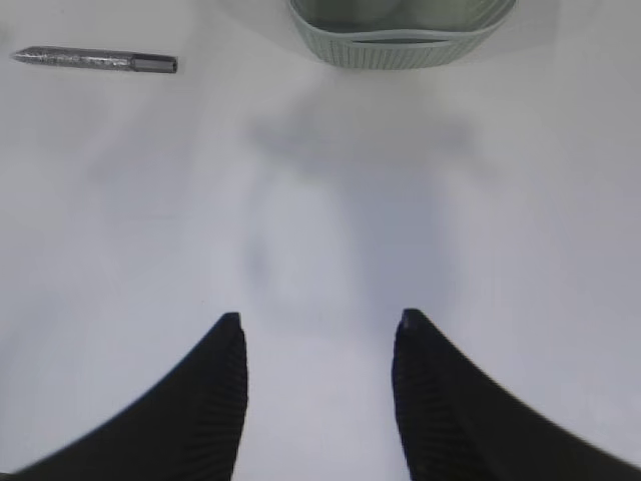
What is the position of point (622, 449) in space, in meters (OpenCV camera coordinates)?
(0.224, 0.171, 0.369)

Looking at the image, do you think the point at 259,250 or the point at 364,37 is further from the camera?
the point at 259,250

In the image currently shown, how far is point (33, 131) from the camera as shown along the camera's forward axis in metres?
0.398

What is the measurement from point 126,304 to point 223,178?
124 mm

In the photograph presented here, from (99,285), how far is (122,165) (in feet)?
0.315

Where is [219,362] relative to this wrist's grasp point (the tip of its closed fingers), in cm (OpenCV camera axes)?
(-1.8, 0.1, -2.9)

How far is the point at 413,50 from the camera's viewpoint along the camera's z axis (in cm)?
32.2

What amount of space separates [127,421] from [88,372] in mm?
358

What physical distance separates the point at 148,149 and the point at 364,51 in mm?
188

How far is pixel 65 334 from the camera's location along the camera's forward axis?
38.8 centimetres

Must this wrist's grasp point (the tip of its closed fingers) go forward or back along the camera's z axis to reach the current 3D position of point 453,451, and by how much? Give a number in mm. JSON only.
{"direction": "back", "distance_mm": 44}

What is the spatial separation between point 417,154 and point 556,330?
170 mm

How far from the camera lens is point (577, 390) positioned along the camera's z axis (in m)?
0.373

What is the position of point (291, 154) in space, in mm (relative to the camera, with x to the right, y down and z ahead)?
(-24, -53, 390)

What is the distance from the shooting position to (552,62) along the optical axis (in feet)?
1.274

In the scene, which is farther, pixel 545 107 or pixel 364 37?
pixel 545 107

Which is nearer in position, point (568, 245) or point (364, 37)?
point (364, 37)

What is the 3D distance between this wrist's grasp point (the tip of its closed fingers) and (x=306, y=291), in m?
0.264

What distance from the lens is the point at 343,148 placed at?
389mm

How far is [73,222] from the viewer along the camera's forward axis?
0.393m

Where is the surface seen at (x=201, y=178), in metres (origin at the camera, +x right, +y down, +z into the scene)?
(-0.096, -0.033, 0.392)

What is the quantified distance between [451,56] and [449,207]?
4.40 inches

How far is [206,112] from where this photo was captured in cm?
39.5

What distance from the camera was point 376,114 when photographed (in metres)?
0.390

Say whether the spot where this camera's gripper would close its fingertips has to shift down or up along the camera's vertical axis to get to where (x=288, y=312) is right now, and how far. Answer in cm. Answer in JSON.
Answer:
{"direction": "down", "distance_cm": 4.6}
